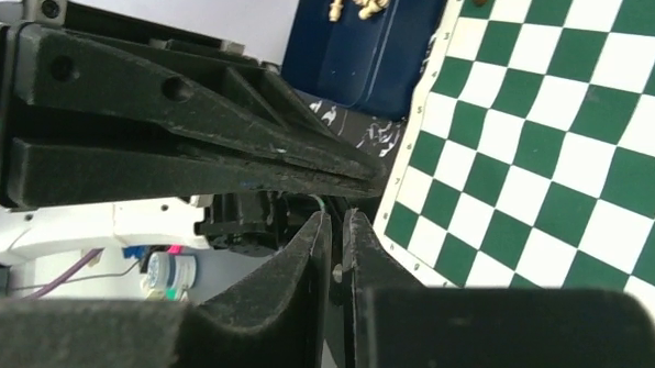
From the fingertips, the distance to the board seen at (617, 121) comes to 24.8 cm.
Centering the tool tip on the blue container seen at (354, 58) calls for a sideways translation of 0.6 cm to the right.
The blue container lies ahead of the gripper tips, along the gripper axis, by 37.6 cm.
